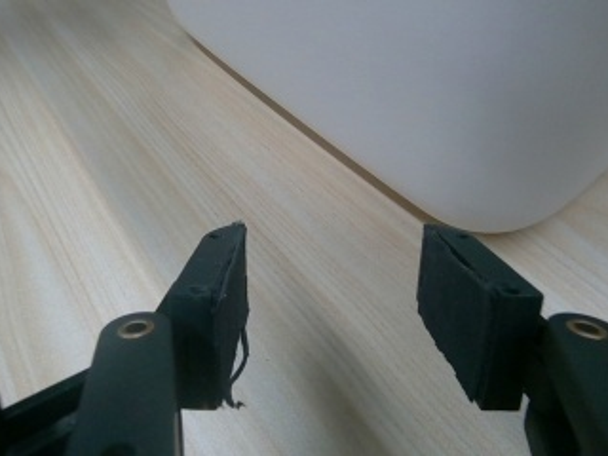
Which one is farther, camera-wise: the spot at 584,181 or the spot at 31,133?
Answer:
The spot at 31,133.
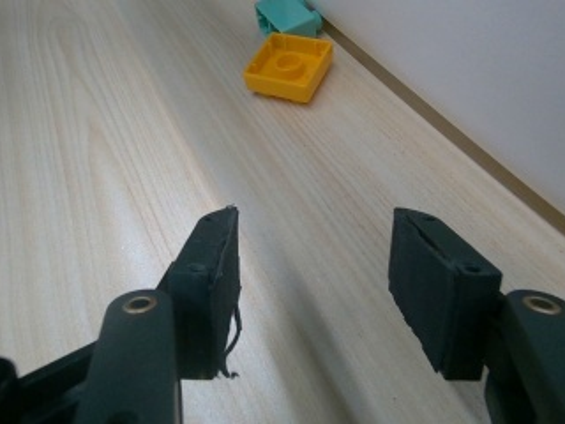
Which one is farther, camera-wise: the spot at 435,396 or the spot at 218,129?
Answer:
The spot at 218,129.
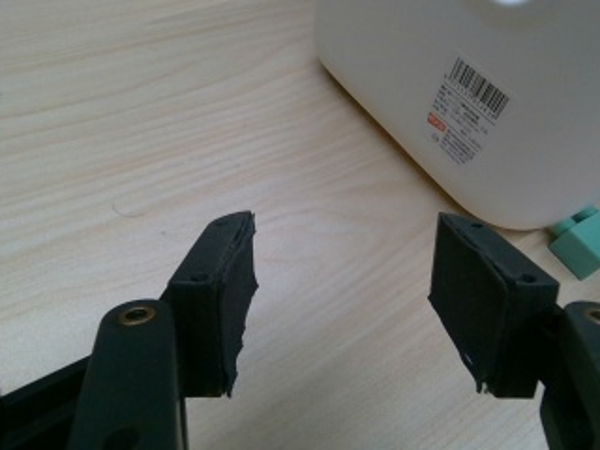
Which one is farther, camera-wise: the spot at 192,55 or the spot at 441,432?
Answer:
The spot at 192,55.
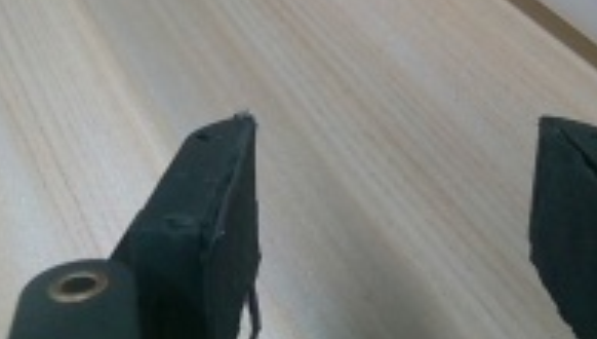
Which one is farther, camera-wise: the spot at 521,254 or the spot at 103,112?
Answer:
The spot at 103,112.
